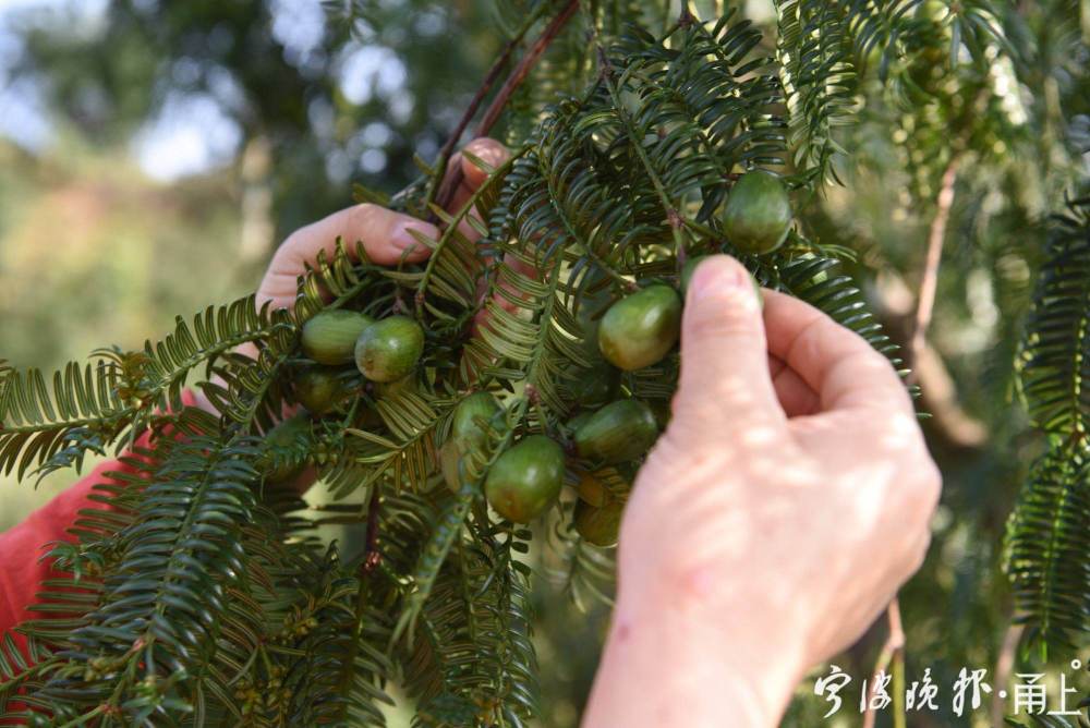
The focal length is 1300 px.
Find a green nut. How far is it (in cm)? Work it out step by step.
Pixel: (641, 328)
Edge pixels: (607, 361), (676, 293)
Apparent size = sqrt((676 - 607)^2 + (361 - 293)^2) = 97 px
Physical size ≈ 2.6 cm
Distance from the camera = focal length * physical size / apparent size = 1300 * 2.6 / 97 = 34.8 cm
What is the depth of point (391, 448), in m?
0.40
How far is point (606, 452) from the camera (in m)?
0.37
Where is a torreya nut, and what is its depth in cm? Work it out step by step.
Pixel: (467, 434)
Edge pixels: (447, 485), (487, 392)
Apparent size = sqrt((487 - 447)^2 + (485 - 392)^2) = 101 px
Physical size ≈ 3.0 cm
Distance from the camera = focal length * physical size / apparent size = 1300 * 3.0 / 101 = 38.6 cm
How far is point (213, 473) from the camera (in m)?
0.39
